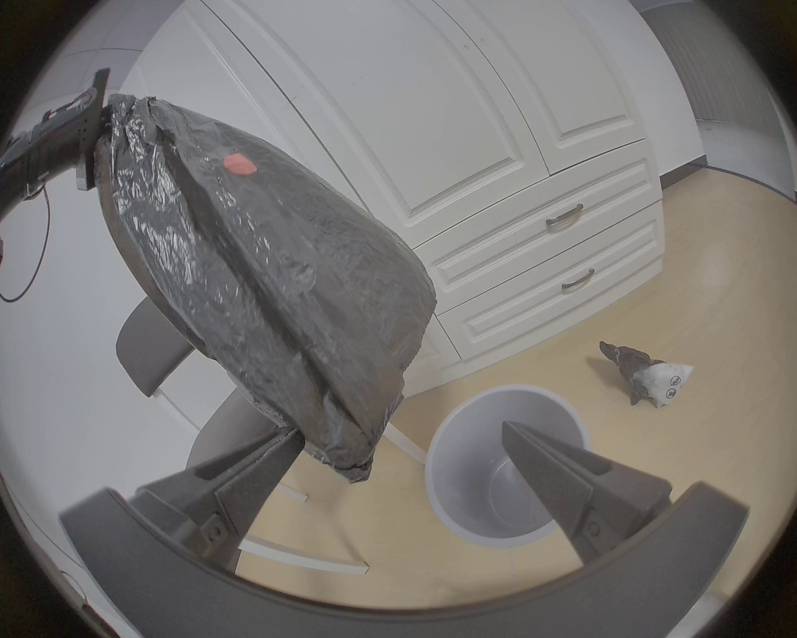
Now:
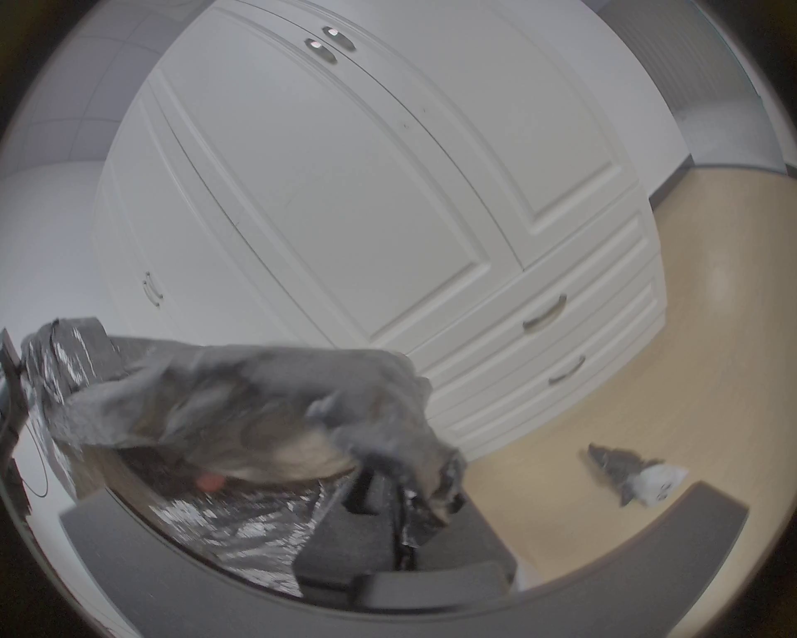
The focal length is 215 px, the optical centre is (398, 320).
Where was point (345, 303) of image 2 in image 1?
[393, 176]
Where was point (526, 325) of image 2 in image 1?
[548, 222]
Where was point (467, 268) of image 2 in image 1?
[505, 161]
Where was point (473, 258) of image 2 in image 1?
[510, 154]
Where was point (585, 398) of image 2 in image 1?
[590, 317]
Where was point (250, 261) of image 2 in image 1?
[302, 133]
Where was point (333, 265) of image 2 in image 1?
[388, 139]
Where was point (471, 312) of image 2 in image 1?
[505, 200]
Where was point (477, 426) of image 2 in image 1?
[494, 324]
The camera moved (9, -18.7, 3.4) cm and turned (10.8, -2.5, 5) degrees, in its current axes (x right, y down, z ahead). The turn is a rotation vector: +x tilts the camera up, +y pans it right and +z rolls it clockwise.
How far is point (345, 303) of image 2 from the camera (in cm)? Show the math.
Match in image 1: (393, 176)
Lens distortion: too large to triangulate
Estimated depth ≈ 41.3 cm
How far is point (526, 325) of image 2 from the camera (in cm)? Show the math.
Match in image 1: (548, 222)
Lens distortion: too large to triangulate
Estimated depth ≈ 39.9 cm
